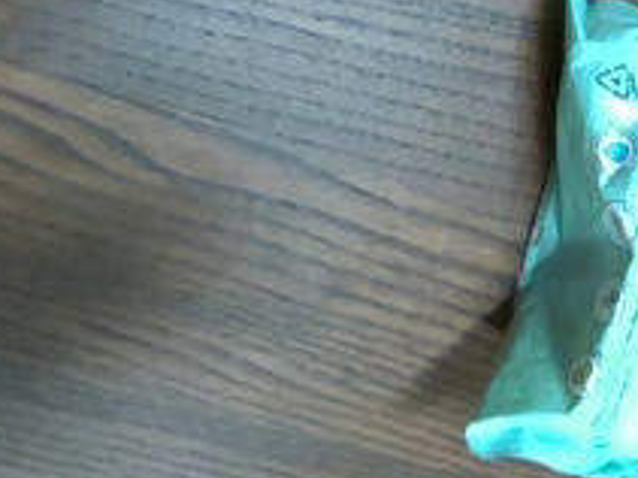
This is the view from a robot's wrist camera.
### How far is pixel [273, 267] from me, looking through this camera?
approximately 25.5 cm

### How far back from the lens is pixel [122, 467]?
approximately 25.6 cm

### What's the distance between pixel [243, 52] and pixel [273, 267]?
approximately 5.5 cm

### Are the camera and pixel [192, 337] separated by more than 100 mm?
yep

